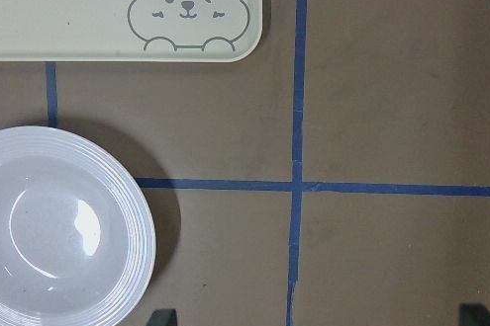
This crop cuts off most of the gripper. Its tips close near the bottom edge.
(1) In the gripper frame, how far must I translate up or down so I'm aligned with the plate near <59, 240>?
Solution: 2.5 inches down.
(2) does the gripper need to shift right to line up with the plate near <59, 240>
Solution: No.
